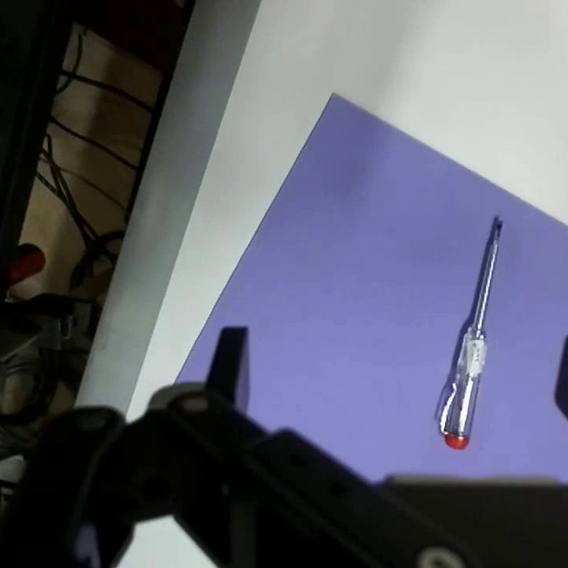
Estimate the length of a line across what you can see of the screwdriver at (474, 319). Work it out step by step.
Real span: about 14.3 cm
Opposite edges: (449, 446), (495, 217)
Span in the image = sqrt((495 - 449)^2 + (446 - 217)^2) = 234 px
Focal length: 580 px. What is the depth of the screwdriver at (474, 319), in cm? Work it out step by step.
Distance from the camera = focal length * real span / span in the image = 580 * 14.3 / 234 = 35.4 cm
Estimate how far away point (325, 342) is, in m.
0.354
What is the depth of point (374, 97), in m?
0.323
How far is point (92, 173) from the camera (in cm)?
105.6
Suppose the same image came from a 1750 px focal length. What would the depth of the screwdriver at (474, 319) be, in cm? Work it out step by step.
Distance from the camera = focal length * real span / span in the image = 1750 * 14.3 / 234 = 106.9 cm
